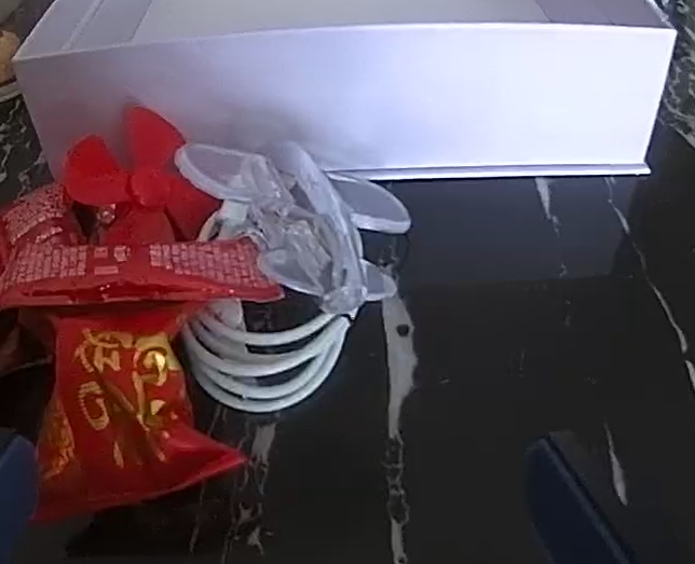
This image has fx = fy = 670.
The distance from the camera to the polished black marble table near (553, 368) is 17.4 centimeters.
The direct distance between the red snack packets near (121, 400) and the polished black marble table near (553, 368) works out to 11.1 centimeters.
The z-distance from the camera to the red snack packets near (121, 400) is 13.4 centimeters.
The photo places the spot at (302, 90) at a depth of 20.0 centimeters.
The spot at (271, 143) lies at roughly 21.5 centimeters from the camera.
